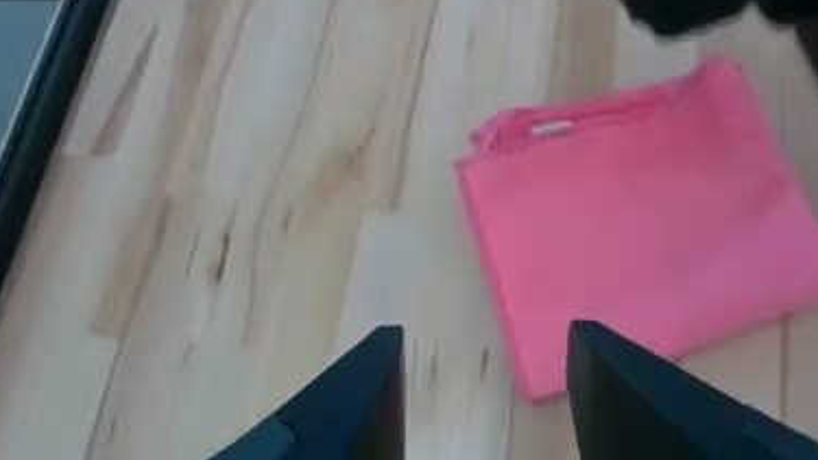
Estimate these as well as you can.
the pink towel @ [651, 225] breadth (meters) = 0.157
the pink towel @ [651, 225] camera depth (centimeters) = 35.2
